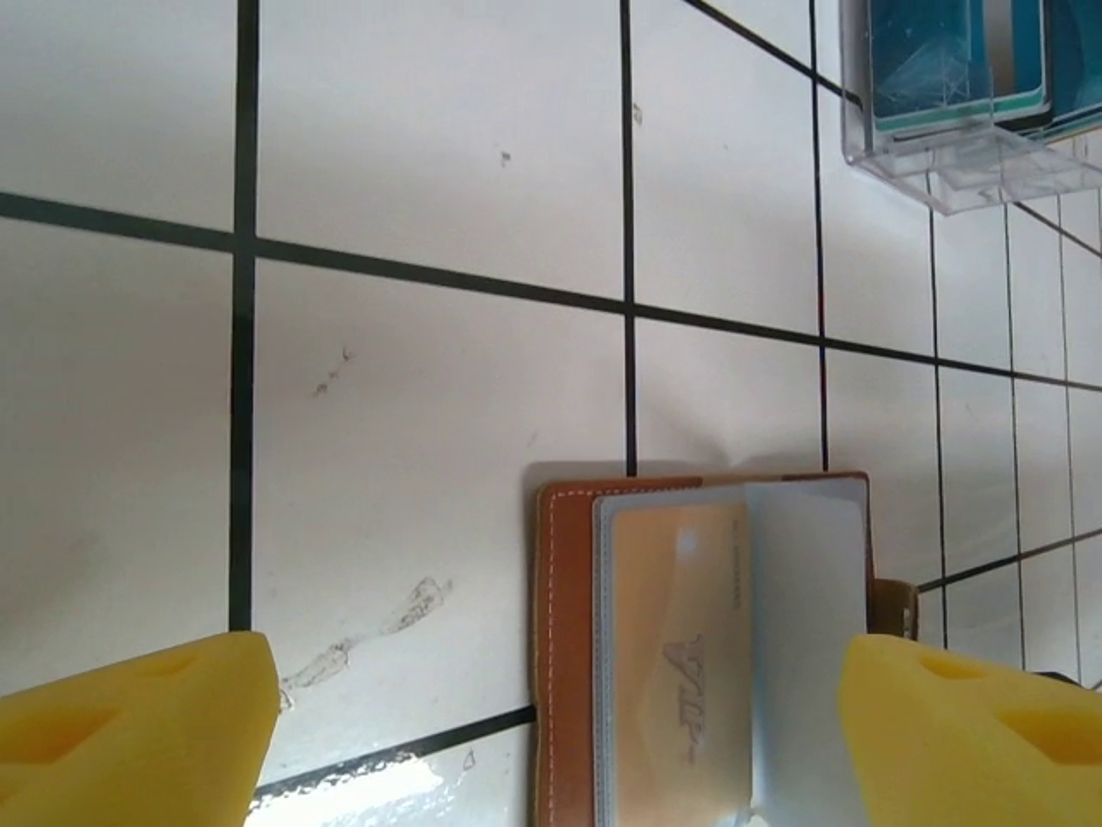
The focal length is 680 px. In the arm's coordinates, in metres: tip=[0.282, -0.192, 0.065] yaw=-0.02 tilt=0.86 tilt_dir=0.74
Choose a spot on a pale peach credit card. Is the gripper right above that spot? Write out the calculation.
Pale peach credit card: at (675, 659)
Where the gripper would land: (374, 605)
Error right in the image ≈ 0.078 m
Error up in the image ≈ -0.020 m
Image right, in the arm's axes = (cos(yaw), sin(yaw)) = (cos(-0.02), sin(-0.02)) = (1.000, -0.020)
Image up, in the arm's axes = (-sin(yaw), cos(yaw)) = (0.020, 1.000)
Move = error right × image right + error up × image up = 0.078 × (1.000, -0.020) + (-0.020) × (0.020, 1.000) = (0.078, -0.022) m
Goal = tip + move = (0.282, -0.192) + (0.078, -0.022) = (0.360, -0.214) m
Distance to move = √(0.078² + (-0.022)²) = 0.081 m
Lined up (within 0.02 m)? 0.081 ≥ 0.02, so no
